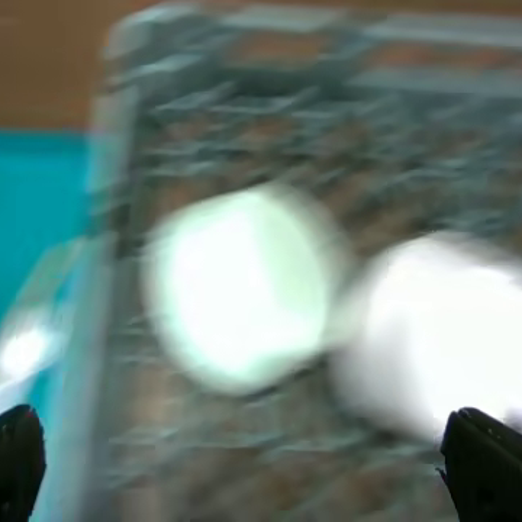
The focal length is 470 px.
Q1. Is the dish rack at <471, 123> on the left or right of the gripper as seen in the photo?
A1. right

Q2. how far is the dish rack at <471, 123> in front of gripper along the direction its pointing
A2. 298 mm

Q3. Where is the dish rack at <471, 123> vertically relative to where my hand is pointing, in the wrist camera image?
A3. up by 17 mm

